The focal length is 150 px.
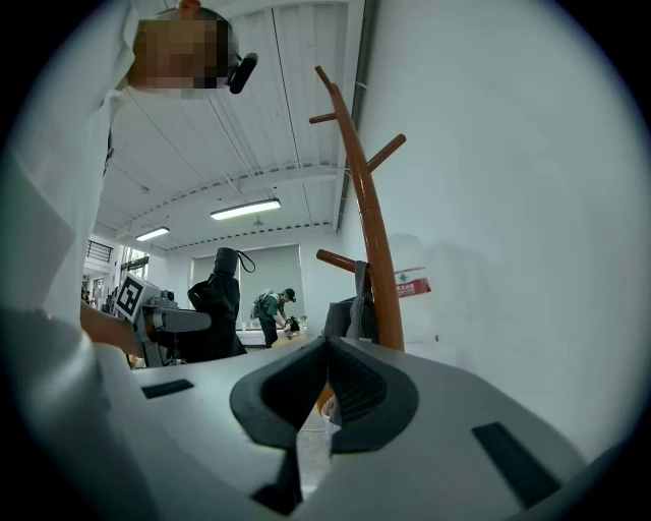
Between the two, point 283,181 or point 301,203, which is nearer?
point 283,181

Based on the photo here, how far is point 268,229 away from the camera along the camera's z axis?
3925mm

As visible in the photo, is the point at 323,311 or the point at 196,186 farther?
the point at 323,311

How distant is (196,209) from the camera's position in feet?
7.963

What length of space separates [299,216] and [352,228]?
154.9 centimetres

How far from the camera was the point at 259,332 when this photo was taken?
11.465ft

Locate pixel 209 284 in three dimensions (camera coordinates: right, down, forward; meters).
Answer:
(-0.194, 0.040, 0.213)

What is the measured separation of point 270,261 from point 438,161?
4.085m

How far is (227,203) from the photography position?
2.513m

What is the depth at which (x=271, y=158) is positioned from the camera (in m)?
1.814

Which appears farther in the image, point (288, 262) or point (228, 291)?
point (288, 262)

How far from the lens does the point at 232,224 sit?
3.319 meters

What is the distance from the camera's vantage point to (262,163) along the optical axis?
1.867 meters

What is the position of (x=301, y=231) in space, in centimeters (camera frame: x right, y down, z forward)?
(-68.6, -75.4, 400.0)

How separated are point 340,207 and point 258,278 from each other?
279.9 centimetres

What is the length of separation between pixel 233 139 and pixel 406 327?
2.395 meters

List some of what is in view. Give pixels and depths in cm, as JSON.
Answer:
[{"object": "held umbrella", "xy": [219, 298], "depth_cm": 20.9}]

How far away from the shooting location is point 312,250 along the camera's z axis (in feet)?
12.759
